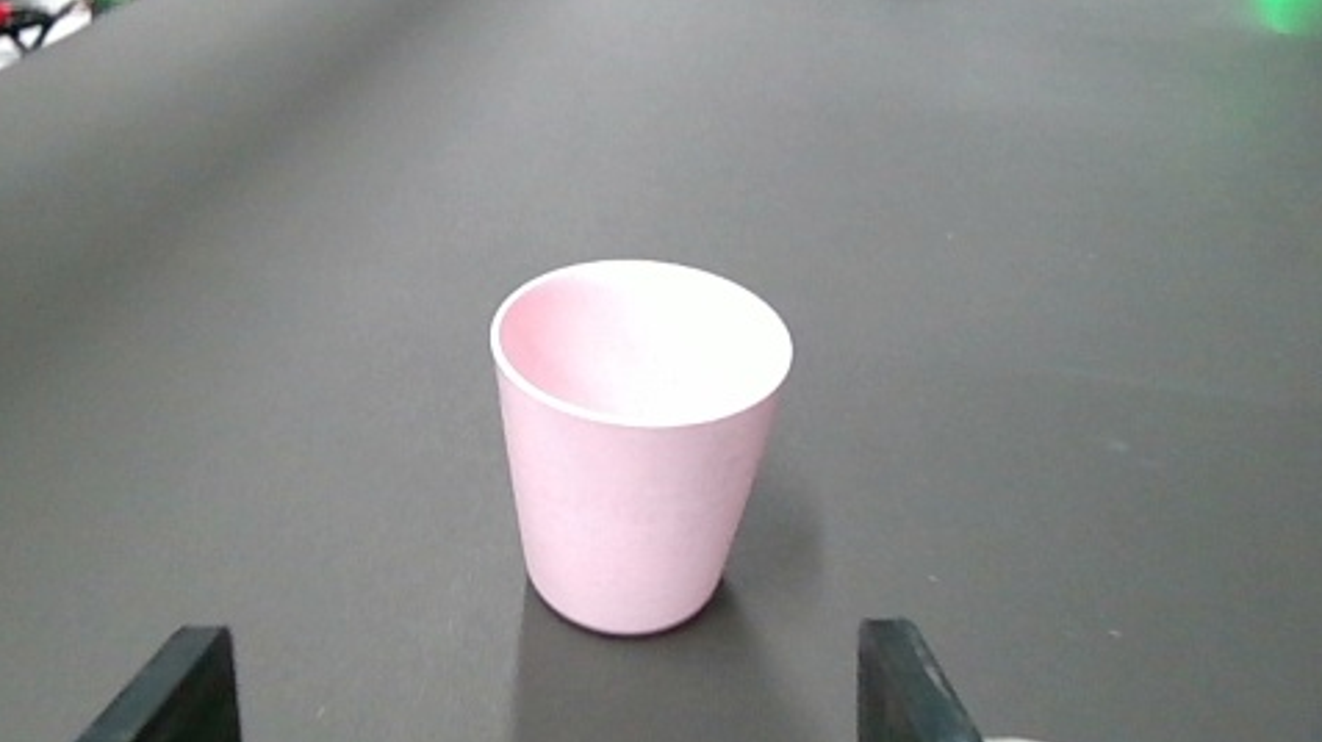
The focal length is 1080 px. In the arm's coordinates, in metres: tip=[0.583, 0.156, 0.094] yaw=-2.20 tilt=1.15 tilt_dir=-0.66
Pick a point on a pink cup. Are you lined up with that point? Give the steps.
Pink cup: pixel (641, 369)
Spot straight below the gripper: below the image
Error right in the image ~ 0.018 m
Error up in the image ~ 0.147 m
Image right, in the arm's axes = (cos(yaw), sin(yaw)) = (cos(-2.20), sin(-2.20)) = (-0.589, -0.808)
Image up, in the arm's axes = (-sin(yaw), cos(yaw)) = (0.808, -0.589)
Move = error right * image right + error up * image up = 0.018 * (-0.589, -0.808) + 0.147 * (0.808, -0.589) = (0.108, -0.101) m
Target = tip + move = (0.583, 0.156) + (0.108, -0.101) = (0.691, 0.055) m
Length of the move = sqrt(0.108**2 + (-0.101)**2) = 0.148 m
Lined up (within 0.02 m)? 0.148 >= 0.02, so no
